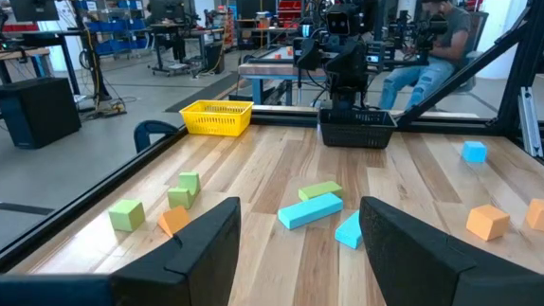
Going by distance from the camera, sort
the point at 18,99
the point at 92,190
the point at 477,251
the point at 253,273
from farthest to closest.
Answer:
the point at 18,99, the point at 92,190, the point at 253,273, the point at 477,251

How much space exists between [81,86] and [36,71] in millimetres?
824

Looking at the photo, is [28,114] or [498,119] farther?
[28,114]

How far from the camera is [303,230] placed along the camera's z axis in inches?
15.47

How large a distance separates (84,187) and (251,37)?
3.040m

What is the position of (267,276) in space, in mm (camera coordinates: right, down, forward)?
(-5, 131, 323)

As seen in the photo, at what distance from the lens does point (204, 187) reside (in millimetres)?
499

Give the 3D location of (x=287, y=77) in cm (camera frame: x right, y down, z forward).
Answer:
(8.5, -41.3, 168.6)

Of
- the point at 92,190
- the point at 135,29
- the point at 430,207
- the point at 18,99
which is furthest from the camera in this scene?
the point at 135,29

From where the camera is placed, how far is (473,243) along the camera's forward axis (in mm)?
363

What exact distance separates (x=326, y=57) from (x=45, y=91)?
10.711 ft

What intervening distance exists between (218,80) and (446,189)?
443.9cm

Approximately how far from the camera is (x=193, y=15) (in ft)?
14.318

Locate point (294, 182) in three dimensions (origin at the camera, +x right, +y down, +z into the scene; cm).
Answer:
(3.7, 4.9, 51.0)

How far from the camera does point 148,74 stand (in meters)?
5.088

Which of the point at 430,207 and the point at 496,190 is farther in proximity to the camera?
the point at 496,190

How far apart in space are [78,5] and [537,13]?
4206 mm

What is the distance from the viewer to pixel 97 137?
316.9cm

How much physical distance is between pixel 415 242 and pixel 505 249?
38.1 centimetres

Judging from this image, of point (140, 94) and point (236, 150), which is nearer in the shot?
point (236, 150)

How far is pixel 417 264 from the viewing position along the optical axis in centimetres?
7.0

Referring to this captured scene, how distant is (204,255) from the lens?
0.216 ft

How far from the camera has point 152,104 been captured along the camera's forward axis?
3920mm
